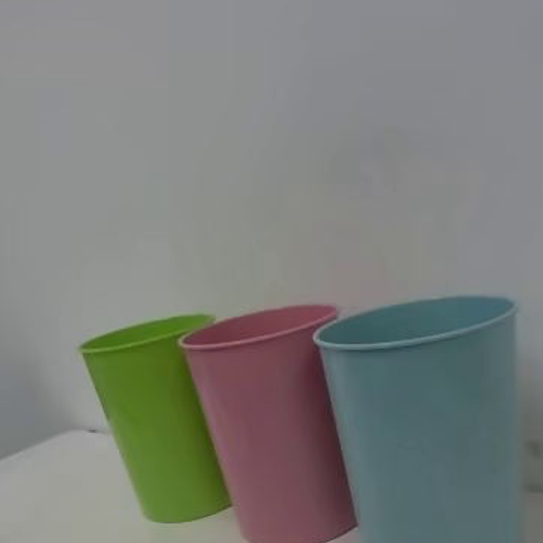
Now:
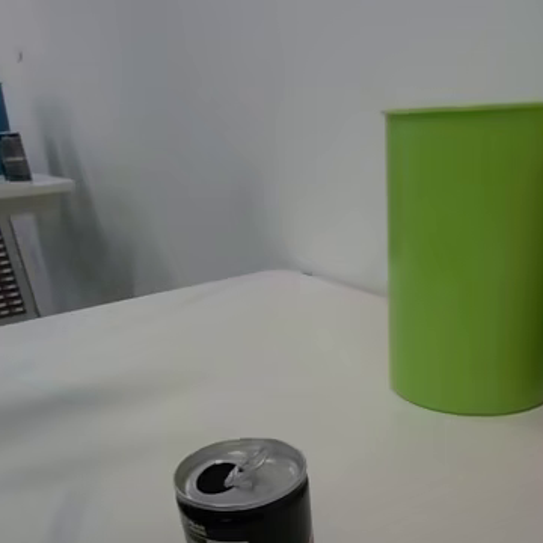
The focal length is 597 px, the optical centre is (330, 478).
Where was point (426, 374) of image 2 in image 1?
[155, 502]
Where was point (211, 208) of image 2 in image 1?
[3, 391]
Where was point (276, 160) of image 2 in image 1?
[45, 352]
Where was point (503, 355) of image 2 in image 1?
[198, 478]
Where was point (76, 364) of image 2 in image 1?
out of view
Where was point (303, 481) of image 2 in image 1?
out of view
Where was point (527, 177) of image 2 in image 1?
[171, 376]
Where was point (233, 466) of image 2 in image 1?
out of view
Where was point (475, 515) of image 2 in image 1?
out of view
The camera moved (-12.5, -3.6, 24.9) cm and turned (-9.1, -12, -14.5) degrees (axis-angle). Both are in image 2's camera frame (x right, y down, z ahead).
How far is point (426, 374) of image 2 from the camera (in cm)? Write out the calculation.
Same point in image 1: (155, 502)
Lens distortion: small
With the camera's turn undone = (155, 502) rotated by (9.1, 12, 14.5) degrees = (294, 380)
Parallax in x = 294 - 426 = -132 px
Pixels from centre = 294 - 330 = -36 px
Depth = (focal length * move right - pixels from centre * move ahead) / parallax = (597 * (-12.5) - (-36) * 24.9) / (-132) = (-7462.5 - (-896.4)) / (-132) = -6566.1 / (-132) = 49.7 cm
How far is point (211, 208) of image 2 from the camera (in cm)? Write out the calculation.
Same point in image 1: (3, 391)
Lens distortion: small
With the camera's turn undone = (3, 391) rotated by (9.1, 12, 14.5) degrees = (181, 241)
Parallax in y = 241 - 208 = 33 px
Pixels from centre = 241 - 478 = -237 px
Depth = (focal length * move down - pixels from centre * move ahead) / parallax = (597 * (-3.6) - (-237) * 24.9) / 33 = (-2149.2 - (-5901.3)) / 33 = 3752.1 / 33 = 113.7 cm
